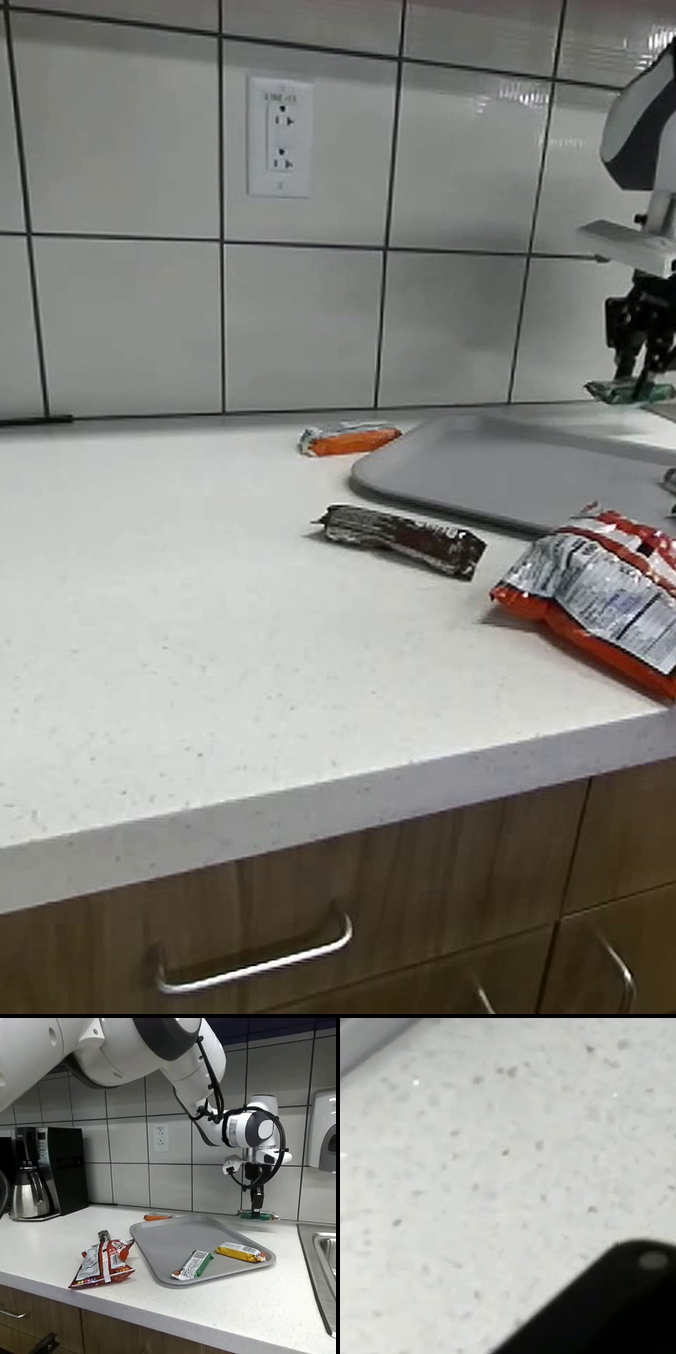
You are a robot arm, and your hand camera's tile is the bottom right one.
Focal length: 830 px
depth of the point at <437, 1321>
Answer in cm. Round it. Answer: Approximately 25 cm.
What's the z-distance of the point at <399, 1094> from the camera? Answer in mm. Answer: I'd say 220 mm.
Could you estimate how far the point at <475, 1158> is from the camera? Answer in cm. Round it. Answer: 23 cm from the camera.
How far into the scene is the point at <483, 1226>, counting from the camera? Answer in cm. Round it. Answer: I'd say 23 cm.
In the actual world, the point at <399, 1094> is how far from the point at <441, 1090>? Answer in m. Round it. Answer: Somewhere around 0.01 m.
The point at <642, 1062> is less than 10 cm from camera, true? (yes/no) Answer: no
